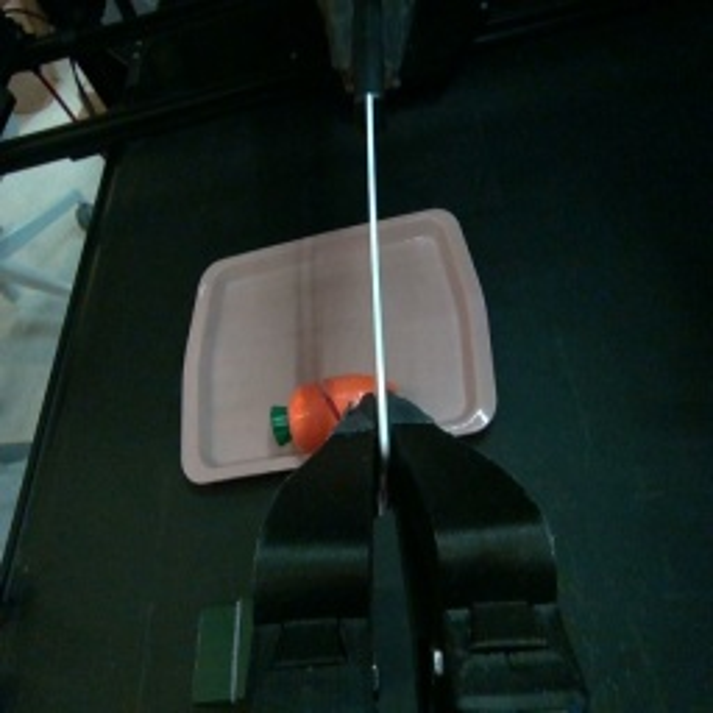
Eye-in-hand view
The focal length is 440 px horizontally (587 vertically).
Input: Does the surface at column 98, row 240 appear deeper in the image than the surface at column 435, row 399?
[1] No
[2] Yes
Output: [2] Yes
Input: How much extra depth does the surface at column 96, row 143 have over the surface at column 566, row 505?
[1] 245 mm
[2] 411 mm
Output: [1] 245 mm
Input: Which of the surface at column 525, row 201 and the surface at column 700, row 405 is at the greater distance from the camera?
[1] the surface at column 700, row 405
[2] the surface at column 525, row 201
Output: [2] the surface at column 525, row 201
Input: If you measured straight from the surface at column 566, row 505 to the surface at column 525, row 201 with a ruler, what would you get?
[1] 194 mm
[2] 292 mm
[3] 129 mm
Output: [1] 194 mm
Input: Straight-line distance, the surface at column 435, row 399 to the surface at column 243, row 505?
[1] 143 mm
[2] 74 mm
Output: [1] 143 mm
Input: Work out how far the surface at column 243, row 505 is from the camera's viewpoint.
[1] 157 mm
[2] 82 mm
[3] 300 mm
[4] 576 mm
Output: [3] 300 mm
